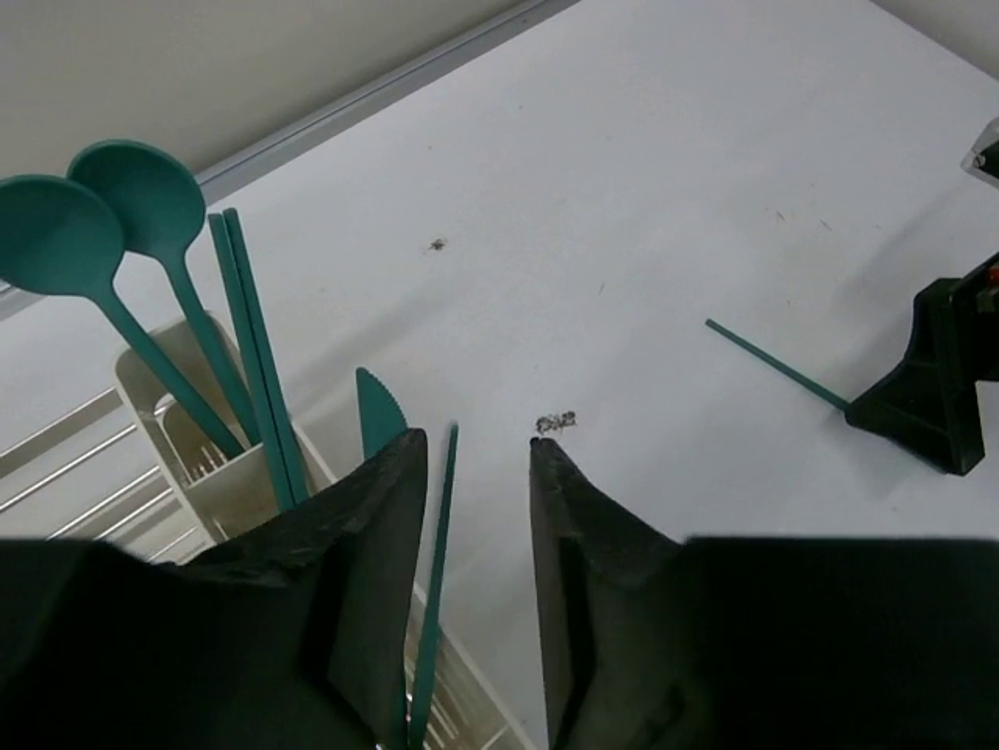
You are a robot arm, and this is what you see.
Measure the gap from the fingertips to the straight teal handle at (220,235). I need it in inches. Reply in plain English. I'd put it at 4.3in.
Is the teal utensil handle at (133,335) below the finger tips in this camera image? No.
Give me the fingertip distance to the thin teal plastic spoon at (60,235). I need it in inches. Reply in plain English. About 6.4in.
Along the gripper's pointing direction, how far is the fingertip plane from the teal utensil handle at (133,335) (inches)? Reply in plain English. 3.0in or so.
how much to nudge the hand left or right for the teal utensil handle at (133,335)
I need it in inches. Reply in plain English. It comes to 5.2in to the left.
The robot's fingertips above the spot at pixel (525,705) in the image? Yes.
